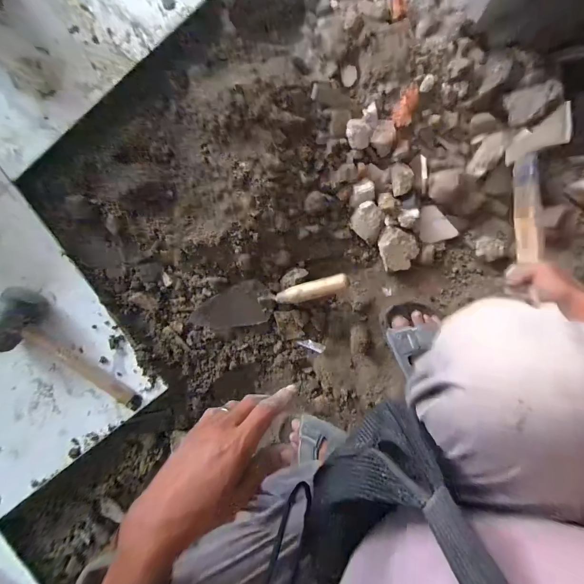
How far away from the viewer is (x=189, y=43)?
0.574 metres

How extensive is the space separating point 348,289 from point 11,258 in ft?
2.456

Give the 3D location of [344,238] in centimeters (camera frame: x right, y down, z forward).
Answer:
(10.2, -10.3, 60.1)

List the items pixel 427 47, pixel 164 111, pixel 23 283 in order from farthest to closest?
pixel 23 283
pixel 164 111
pixel 427 47

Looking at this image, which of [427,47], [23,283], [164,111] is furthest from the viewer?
[23,283]

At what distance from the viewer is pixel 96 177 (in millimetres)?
627

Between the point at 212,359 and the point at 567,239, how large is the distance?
705 millimetres

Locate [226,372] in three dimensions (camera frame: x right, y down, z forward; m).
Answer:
(-0.135, 0.164, 0.638)

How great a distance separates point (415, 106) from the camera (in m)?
0.541

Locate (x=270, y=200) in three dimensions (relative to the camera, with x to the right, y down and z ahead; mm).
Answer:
(-38, -164, 559)

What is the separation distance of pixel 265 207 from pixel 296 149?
11.6 cm

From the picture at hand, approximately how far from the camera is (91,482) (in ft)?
2.152

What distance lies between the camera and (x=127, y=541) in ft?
0.755

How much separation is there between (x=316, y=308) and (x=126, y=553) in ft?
1.512

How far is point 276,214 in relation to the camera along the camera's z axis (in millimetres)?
568

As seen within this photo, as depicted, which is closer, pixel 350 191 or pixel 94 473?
pixel 350 191

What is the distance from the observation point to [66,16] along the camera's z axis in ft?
1.892

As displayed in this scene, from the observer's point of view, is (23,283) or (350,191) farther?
(23,283)

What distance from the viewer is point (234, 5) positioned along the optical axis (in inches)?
22.15

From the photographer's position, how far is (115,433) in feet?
2.036

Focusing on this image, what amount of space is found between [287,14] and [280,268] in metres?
0.471

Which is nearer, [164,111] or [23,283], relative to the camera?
[164,111]

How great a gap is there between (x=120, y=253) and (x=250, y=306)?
279 millimetres
